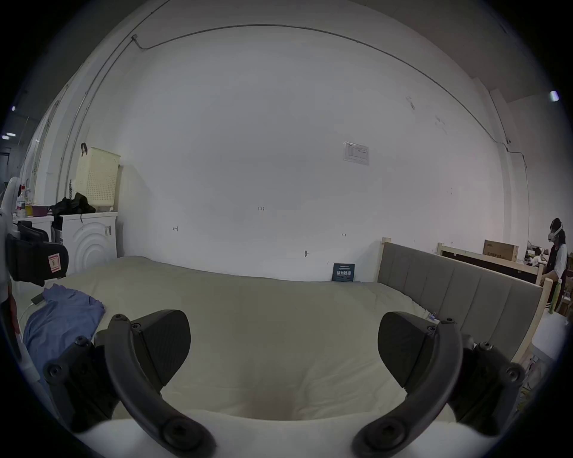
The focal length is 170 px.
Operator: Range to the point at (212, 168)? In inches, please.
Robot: Roughly 43.1 inches.
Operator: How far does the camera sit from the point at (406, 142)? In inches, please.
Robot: It's about 47.4 inches away.
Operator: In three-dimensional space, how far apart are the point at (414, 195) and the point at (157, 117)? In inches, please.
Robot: My estimate is 95.6 inches.
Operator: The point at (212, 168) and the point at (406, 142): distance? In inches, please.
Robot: Roughly 67.6 inches in a straight line.
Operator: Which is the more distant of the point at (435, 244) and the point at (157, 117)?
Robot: I think the point at (435, 244).
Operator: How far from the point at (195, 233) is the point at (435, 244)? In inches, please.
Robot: 87.4 inches or so.
